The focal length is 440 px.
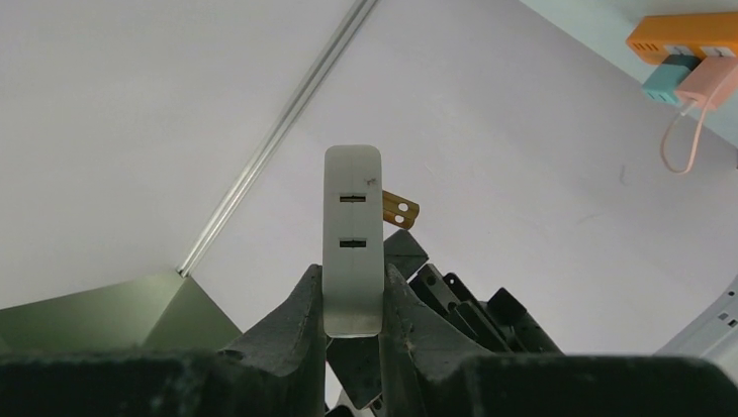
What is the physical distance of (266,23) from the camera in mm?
764

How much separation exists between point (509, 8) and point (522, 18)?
0.033 metres

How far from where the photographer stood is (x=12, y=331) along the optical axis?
172.0cm

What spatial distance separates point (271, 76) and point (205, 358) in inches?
35.80

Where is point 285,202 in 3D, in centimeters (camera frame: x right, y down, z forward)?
(-19.8, -1.4, 102.6)

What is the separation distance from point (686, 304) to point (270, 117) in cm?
88.9

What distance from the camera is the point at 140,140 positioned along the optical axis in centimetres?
73.1

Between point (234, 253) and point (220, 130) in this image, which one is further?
point (234, 253)

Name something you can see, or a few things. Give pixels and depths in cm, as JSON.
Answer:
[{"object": "plug", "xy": [352, 240], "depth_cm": 12.1}]

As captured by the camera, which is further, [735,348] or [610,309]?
[610,309]

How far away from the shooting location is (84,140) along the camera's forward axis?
0.648 m

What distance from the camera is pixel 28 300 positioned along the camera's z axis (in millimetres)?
792

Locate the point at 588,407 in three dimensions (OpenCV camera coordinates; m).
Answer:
(0.016, 0.015, 0.032)

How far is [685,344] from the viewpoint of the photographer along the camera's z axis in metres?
0.484

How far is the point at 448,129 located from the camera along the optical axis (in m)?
0.893

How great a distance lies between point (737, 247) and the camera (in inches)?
29.02

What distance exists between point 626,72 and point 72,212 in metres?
0.950

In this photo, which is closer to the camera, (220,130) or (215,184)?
(220,130)
